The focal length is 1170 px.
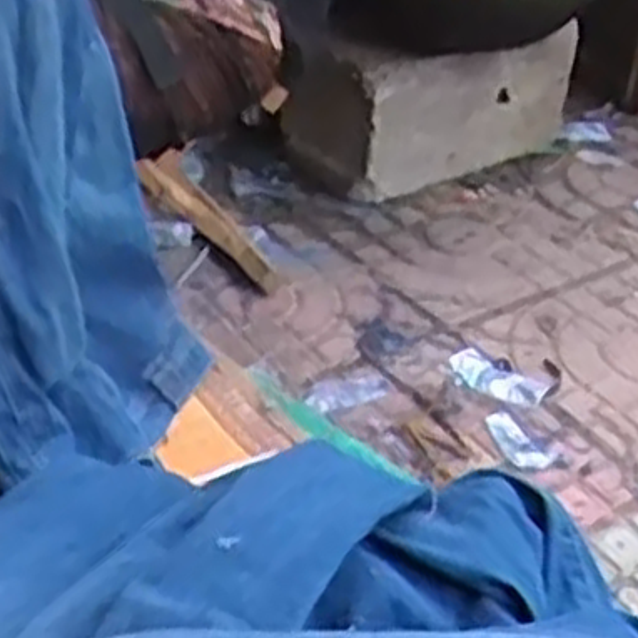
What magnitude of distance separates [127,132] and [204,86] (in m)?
0.100

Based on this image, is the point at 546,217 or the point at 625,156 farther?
the point at 625,156

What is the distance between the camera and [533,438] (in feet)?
3.710

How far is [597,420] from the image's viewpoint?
3.902 ft

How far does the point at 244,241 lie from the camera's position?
1.362 meters

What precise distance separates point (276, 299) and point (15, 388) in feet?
1.575

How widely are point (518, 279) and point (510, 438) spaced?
0.304 m

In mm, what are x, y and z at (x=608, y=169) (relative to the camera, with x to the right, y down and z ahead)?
(406, -209, 1633)

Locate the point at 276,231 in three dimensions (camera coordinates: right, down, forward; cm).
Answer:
(-5.3, -10.8, 144.3)

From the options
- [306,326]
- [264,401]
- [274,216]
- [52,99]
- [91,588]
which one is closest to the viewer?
[91,588]

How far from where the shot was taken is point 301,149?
154.5cm

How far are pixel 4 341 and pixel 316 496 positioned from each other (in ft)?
1.280

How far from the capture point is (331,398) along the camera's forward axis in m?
1.183

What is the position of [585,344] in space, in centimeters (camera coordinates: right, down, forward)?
(28.8, 2.8, 127.3)

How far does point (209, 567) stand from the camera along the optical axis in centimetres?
49.9

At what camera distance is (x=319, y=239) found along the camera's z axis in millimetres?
1434

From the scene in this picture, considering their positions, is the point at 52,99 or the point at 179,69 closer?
the point at 52,99

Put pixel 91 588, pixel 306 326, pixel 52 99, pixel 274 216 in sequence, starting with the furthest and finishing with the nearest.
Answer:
pixel 274 216
pixel 306 326
pixel 52 99
pixel 91 588

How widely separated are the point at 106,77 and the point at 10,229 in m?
0.175

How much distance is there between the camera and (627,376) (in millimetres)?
1252

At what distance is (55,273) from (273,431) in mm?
327

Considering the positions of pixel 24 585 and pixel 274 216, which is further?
pixel 274 216

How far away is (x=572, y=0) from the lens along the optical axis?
4.612 ft
